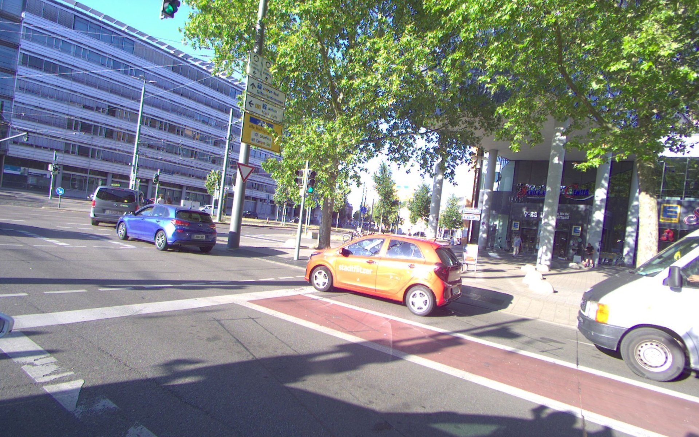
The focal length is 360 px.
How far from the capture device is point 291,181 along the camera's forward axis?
16385mm

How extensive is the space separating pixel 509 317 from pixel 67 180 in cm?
6673

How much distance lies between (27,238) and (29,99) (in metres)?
51.2

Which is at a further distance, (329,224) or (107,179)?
(107,179)

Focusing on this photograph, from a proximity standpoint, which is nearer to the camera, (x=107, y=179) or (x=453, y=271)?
(x=453, y=271)

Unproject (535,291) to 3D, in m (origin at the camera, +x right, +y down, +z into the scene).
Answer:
(6.36, 2.10, 12.36)

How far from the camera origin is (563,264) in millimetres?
27668

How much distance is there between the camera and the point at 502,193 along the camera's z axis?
3878 centimetres

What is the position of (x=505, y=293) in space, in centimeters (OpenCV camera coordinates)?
(453, 184, 1055)

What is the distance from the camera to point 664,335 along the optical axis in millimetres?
4920

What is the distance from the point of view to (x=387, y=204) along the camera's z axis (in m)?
37.8

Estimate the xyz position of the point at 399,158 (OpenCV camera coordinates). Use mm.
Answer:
(2920, -4075, 21766)

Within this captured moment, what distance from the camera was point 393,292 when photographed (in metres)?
7.40

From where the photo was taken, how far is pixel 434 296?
7.01 meters

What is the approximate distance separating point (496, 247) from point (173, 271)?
34.4 m

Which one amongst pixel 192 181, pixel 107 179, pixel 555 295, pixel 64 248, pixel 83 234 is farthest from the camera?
pixel 192 181

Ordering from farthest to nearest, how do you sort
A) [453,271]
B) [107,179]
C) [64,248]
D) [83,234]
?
[107,179] > [83,234] > [64,248] > [453,271]

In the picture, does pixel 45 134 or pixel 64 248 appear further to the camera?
pixel 45 134

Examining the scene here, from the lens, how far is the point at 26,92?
4636 cm

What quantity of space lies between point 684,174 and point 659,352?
44.2m

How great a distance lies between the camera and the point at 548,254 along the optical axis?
22774 mm

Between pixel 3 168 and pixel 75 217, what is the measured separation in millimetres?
41791

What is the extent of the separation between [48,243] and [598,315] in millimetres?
13027
